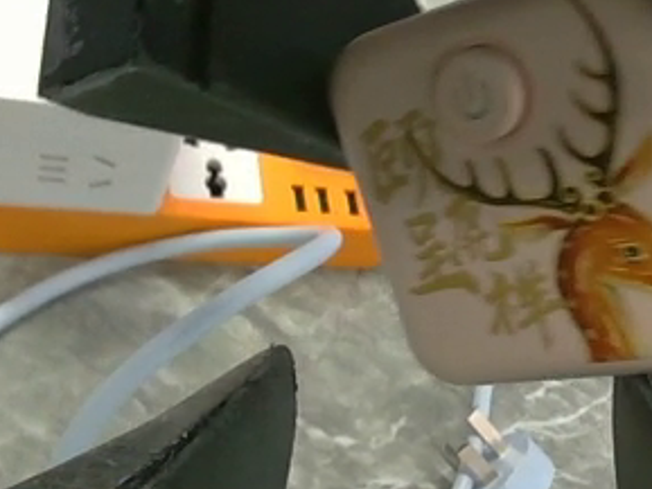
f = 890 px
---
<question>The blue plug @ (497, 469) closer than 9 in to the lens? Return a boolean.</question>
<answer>False</answer>
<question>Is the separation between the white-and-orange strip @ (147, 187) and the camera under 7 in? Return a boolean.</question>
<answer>False</answer>
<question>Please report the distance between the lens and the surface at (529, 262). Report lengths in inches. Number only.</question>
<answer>4.8</answer>
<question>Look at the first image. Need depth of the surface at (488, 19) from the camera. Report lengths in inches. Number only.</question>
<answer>4.5</answer>
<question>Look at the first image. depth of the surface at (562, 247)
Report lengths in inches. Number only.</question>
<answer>4.6</answer>
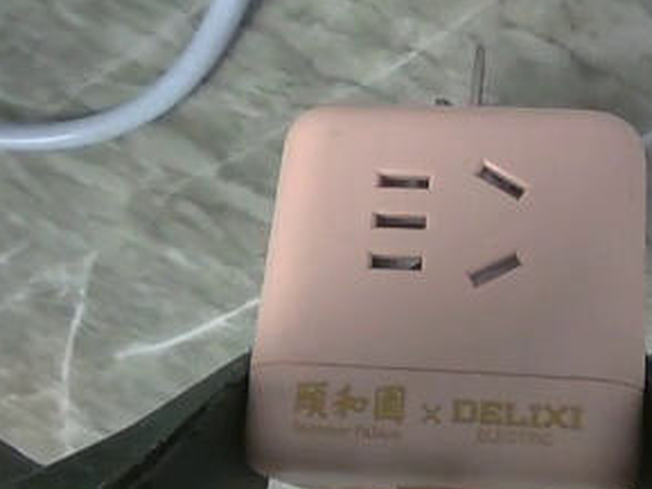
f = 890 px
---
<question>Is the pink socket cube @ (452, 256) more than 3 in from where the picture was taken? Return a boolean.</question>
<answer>True</answer>
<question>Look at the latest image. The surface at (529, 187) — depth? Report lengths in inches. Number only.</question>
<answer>5.0</answer>
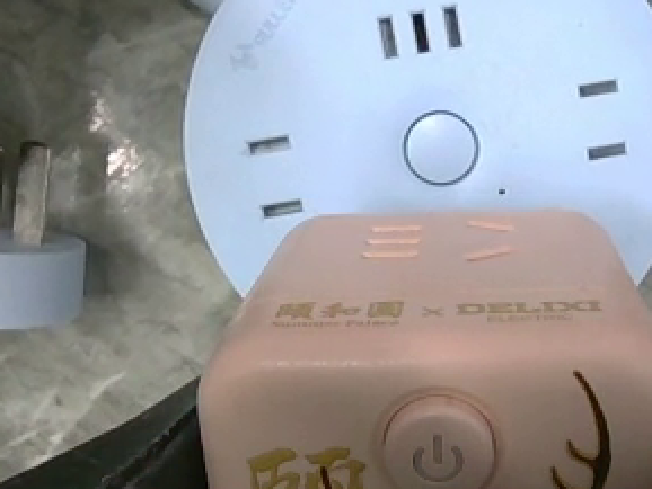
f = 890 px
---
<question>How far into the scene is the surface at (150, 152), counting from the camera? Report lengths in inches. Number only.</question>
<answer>8.3</answer>
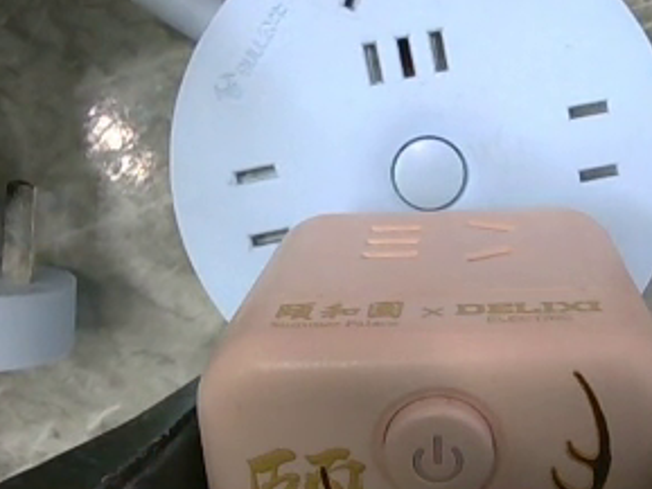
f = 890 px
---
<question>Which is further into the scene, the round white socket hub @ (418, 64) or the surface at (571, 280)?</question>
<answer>round white socket hub @ (418, 64)</answer>
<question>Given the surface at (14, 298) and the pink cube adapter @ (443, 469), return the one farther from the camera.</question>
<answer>surface at (14, 298)</answer>
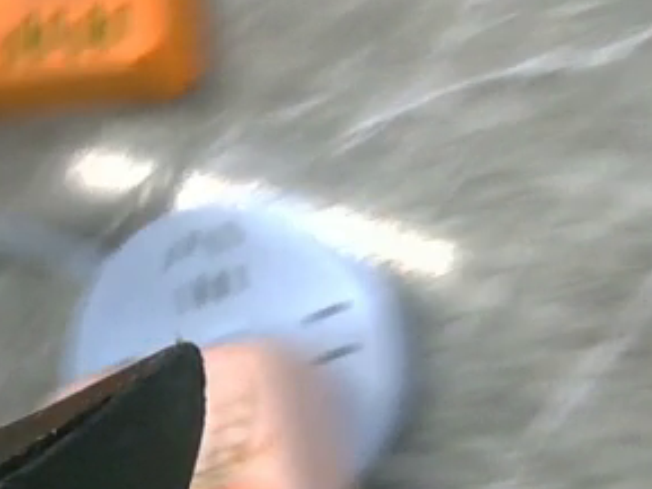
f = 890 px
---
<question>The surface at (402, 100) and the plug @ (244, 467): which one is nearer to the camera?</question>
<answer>plug @ (244, 467)</answer>
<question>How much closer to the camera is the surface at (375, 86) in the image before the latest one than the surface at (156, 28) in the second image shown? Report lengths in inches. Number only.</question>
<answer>2.1</answer>
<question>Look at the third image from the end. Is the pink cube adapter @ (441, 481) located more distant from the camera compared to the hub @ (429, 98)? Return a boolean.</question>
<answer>False</answer>
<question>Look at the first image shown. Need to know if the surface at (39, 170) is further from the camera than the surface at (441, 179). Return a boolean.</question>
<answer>True</answer>
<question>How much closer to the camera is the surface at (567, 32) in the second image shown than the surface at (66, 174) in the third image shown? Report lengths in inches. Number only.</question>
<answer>1.3</answer>
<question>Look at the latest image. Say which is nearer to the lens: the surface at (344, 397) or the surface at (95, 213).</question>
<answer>surface at (344, 397)</answer>
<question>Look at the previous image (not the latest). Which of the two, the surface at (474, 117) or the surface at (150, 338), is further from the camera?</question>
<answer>surface at (150, 338)</answer>
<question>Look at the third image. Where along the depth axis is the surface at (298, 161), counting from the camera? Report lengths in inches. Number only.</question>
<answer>7.0</answer>
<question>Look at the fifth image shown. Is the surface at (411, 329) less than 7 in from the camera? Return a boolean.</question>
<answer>False</answer>
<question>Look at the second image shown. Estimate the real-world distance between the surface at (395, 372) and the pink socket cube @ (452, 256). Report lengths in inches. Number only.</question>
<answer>0.7</answer>
